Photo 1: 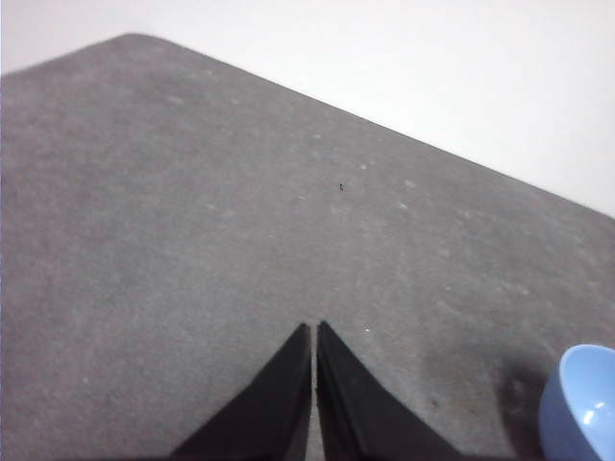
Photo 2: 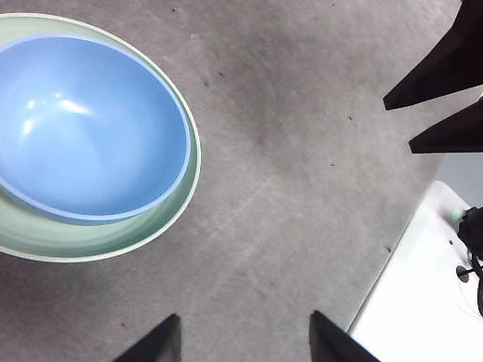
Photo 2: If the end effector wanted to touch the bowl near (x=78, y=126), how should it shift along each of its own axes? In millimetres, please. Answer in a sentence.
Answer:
Go 119 mm left, 31 mm up and 199 mm forward.
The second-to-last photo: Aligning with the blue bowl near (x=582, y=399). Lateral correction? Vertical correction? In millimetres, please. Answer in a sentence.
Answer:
Shift it 181 mm right and 140 mm down.
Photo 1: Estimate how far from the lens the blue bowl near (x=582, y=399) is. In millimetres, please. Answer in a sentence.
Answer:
That's 297 mm.
